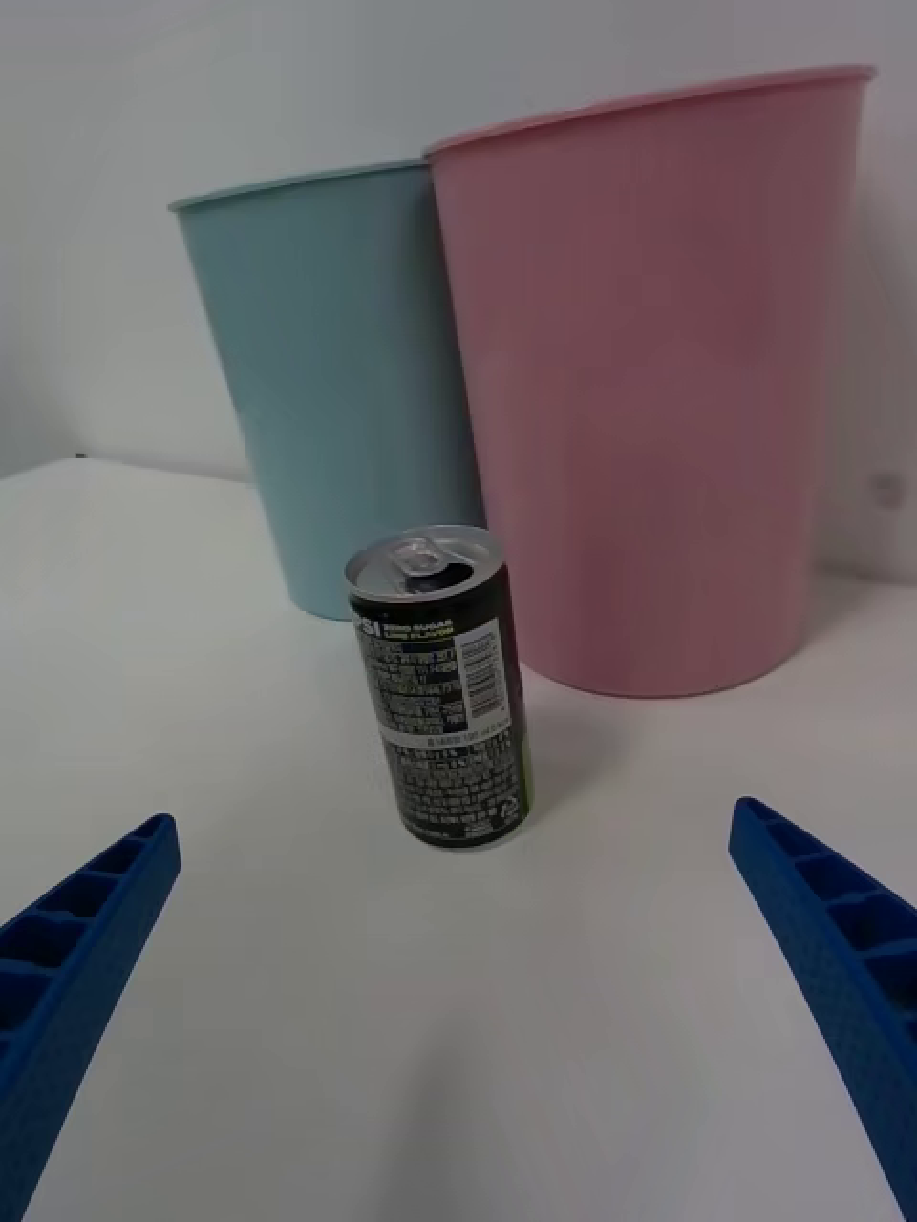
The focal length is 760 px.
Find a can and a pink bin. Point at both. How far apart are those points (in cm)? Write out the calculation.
Can: at (434, 631), depth ~ 22.2 cm
Pink bin: at (644, 337), depth ~ 25.3 cm
Offset across the image ~ 12.2 cm
Depth offset = 25.3 - 22.2 = 3.1 cm
Straight-line distance = sqrt(offset across the image**2 + depth offset**2) = sqrt(12.2**2 + 3.1**2) = 12.6 cm
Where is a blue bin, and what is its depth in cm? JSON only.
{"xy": [335, 333], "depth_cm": 34.0}
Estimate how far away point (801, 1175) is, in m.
0.165
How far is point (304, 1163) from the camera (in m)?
0.182
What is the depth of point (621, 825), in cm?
26.5
